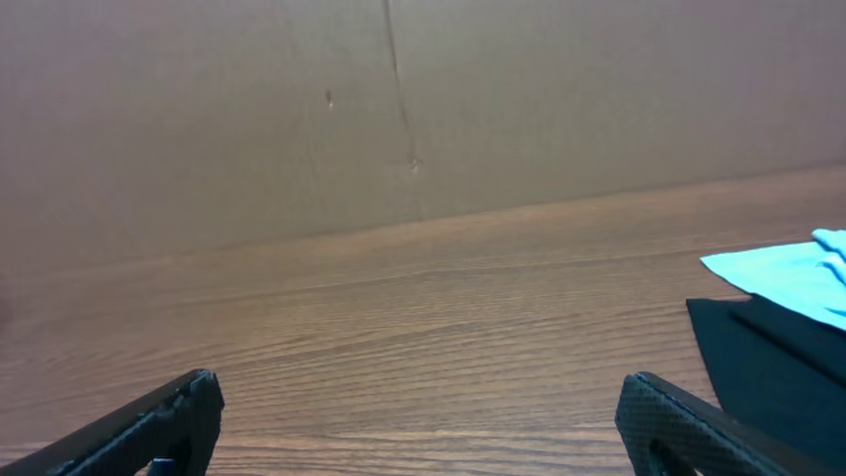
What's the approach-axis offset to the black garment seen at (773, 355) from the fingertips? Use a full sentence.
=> The remaining forward travel before the fingers are even with the black garment is 168 millimeters.
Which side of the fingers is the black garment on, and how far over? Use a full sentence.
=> The side-to-side move that centers the gripper on the black garment is 249 millimeters right.
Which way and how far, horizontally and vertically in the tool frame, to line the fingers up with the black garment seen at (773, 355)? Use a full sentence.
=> The in-plane displacement from the gripper axis to the black garment seen at (773, 355) amounts to 249 millimeters right and 130 millimeters down.
